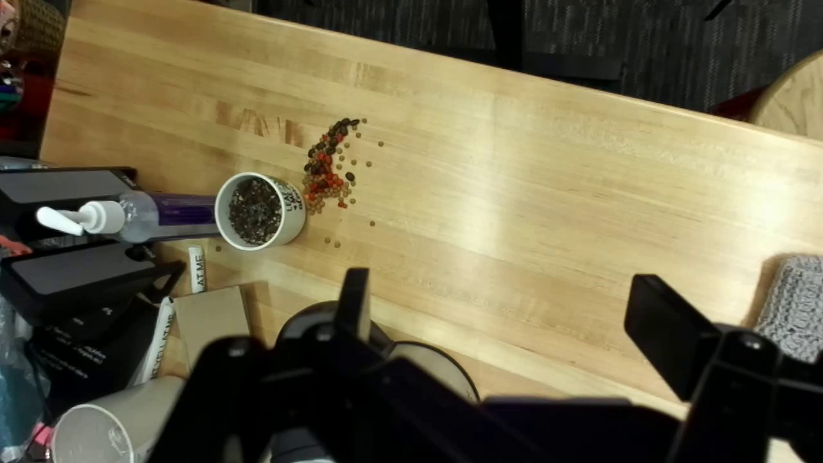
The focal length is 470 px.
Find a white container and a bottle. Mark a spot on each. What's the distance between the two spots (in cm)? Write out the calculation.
White container: at (292, 204), depth ≈ 49.3 cm
Bottle: at (144, 217), depth ≈ 41.0 cm
Difference in the image plane ≈ 10.9 cm
Depth difference = 49.3 − 41.0 = 8.3 cm
Total distance = √(difference in the image plane² + depth difference²) = √(10.9² + 8.3²) = 13.7 cm
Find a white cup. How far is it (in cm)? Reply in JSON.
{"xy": [135, 409], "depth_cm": 48.0}
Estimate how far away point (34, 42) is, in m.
0.65
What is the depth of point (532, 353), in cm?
47.8
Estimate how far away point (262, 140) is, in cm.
54.0
